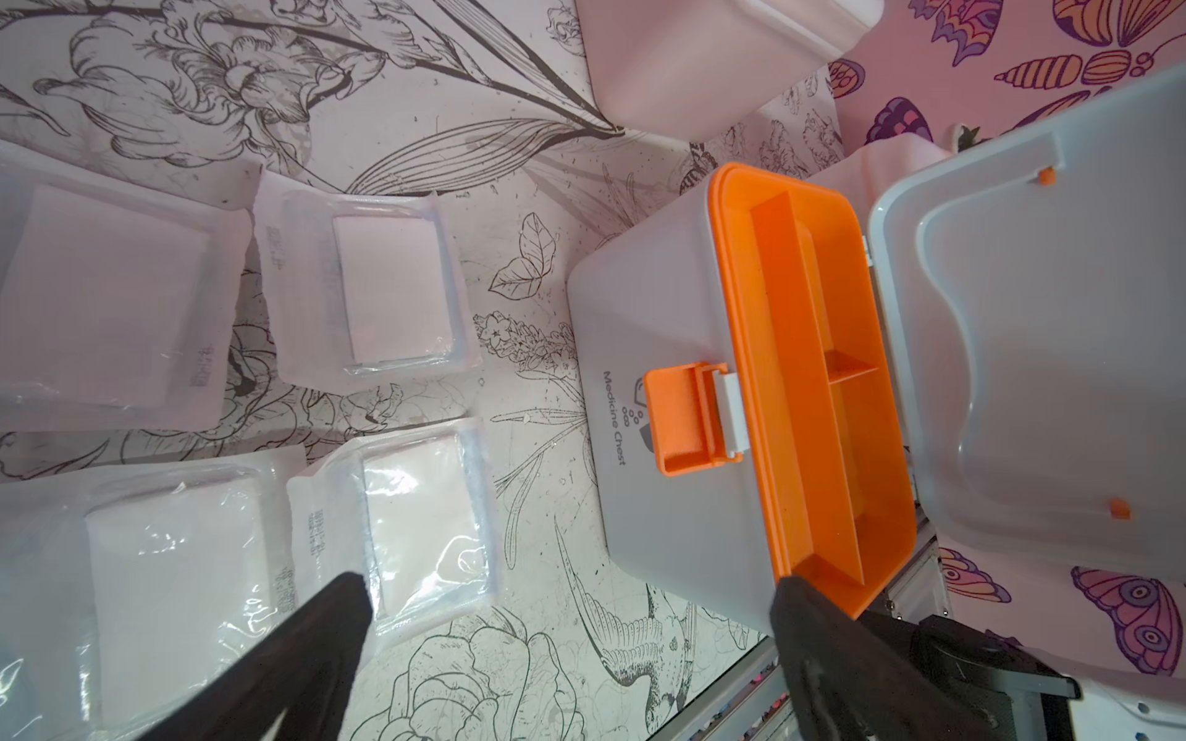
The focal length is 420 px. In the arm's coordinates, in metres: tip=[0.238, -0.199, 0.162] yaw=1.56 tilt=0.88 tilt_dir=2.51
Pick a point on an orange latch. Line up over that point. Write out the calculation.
Orange latch: at (681, 389)
Going straight down, the gripper lands at: (409, 520)
Gap right in the picture ≈ 0.091 m
Gap up in the picture ≈ 0.058 m
Picture right, in the arm's axes = (cos(yaw), sin(yaw)) = (cos(1.56), sin(1.56)) = (0.011, 1.000)
Picture up, in the arm's axes = (-sin(yaw), cos(yaw)) = (-1.000, 0.011)
Move = gap right × picture right + gap up × picture up = 0.091 × (0.011, 1.000) + 0.058 × (-1.000, 0.011) = (-0.057, 0.092) m
New position = tip + move = (0.238, -0.199) + (-0.057, 0.092) = (0.181, -0.107) m
Length of the move = √((-0.057)² + 0.092²) = 0.108 m
Lined up to begin with (within 0.02 m)? 0.108 ≥ 0.02, so no
